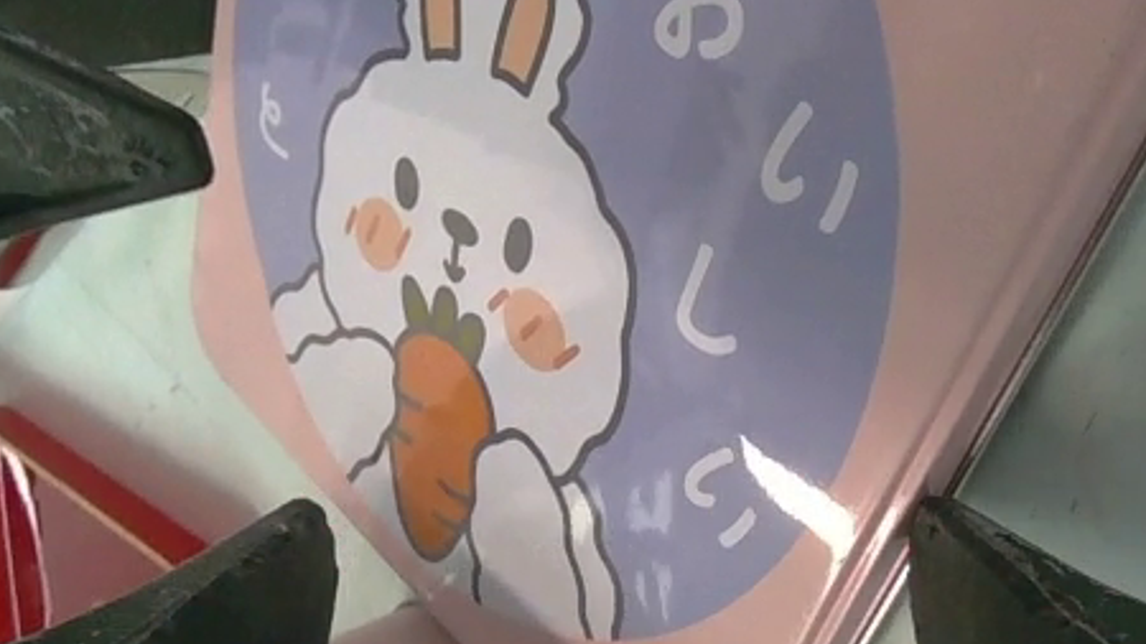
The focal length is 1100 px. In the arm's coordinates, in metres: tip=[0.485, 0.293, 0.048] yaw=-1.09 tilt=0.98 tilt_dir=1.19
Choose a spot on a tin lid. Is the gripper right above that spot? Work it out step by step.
Tin lid: pixel (711, 52)
Spot straight below the gripper: (725, 478)
Offset right in the image ~ -0.001 m
Offset up in the image ~ 0.063 m
Image right, in the arm's axes = (cos(yaw), sin(yaw)) = (cos(-1.09), sin(-1.09)) = (0.462, -0.887)
Image up, in the arm's axes = (-sin(yaw), cos(yaw)) = (0.887, 0.462)
Move = offset right * image right + offset up * image up = -0.001 * (0.462, -0.887) + 0.063 * (0.887, 0.462) = (0.055, 0.030) m
Goal = tip + move = (0.485, 0.293) + (0.055, 0.030) = (0.540, 0.323) m
Distance to move = sqrt(0.055**2 + 0.030**2) = 0.063 m
Lined up (within 0.02 m)? 0.063 >= 0.02, so no
